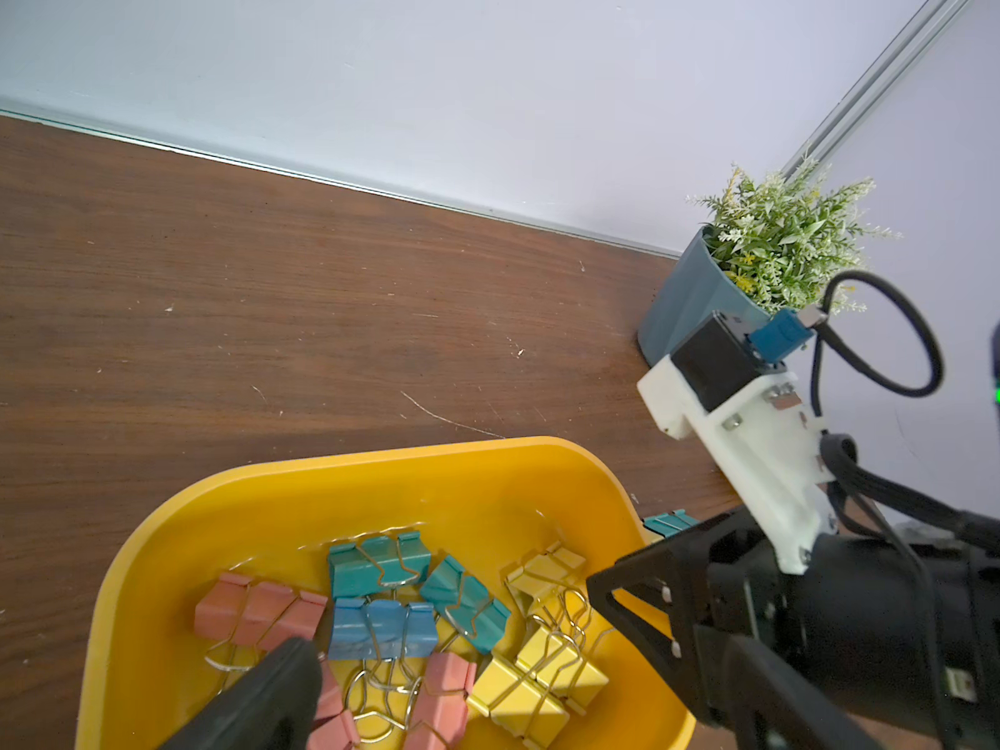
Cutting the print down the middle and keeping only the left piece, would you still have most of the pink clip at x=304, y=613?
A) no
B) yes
B) yes
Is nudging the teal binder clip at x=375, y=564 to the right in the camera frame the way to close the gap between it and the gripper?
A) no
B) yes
B) yes
